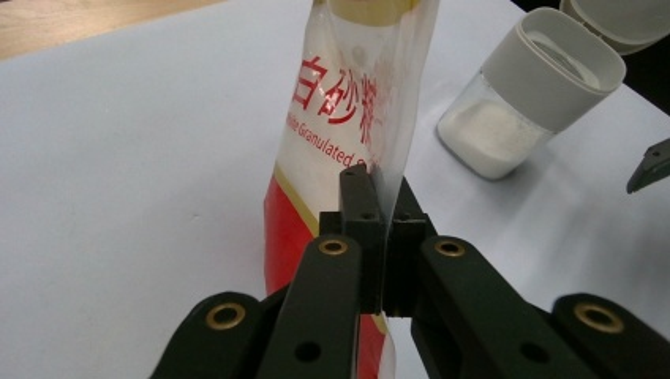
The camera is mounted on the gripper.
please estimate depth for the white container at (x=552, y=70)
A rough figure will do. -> 20 cm
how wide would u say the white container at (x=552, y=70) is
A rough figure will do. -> 7 cm
